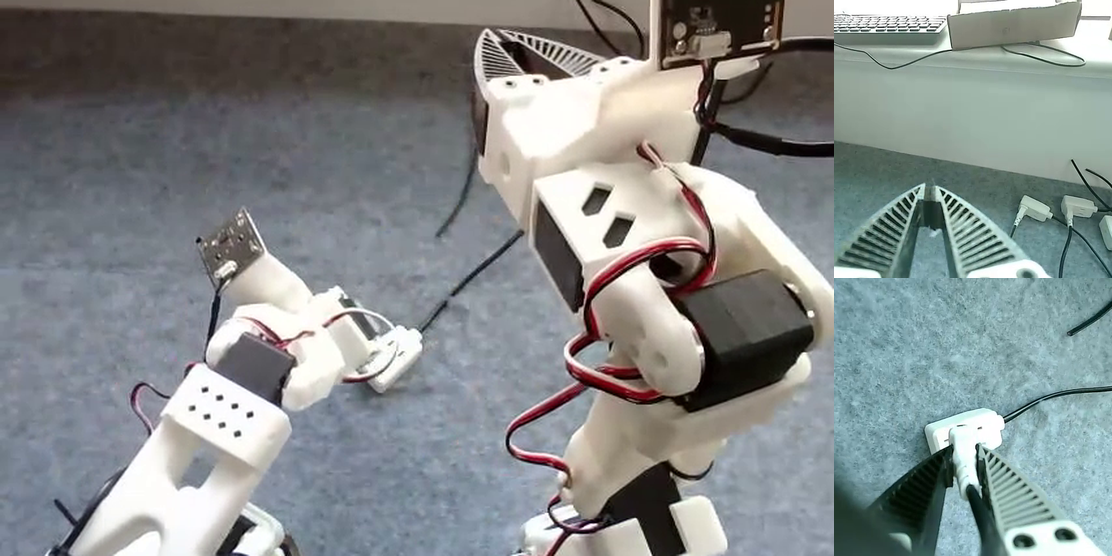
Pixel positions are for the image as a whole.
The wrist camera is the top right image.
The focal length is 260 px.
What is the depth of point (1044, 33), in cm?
37.6
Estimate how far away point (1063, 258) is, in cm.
40.4
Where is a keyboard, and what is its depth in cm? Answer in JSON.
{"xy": [856, 24], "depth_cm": 46.4}
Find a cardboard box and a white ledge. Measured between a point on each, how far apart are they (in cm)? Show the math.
Cardboard box: pixel (1015, 22), depth ≈ 36.8 cm
White ledge: pixel (932, 64), depth ≈ 42.0 cm
Difference in the image plane ≈ 12.8 cm
Depth difference = 42.0 − 36.8 = 5.2 cm
Straight-line distance = √(difference in the image plane² + depth difference²) = √(12.8² + 5.2²) = 13.8 cm
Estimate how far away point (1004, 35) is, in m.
0.380
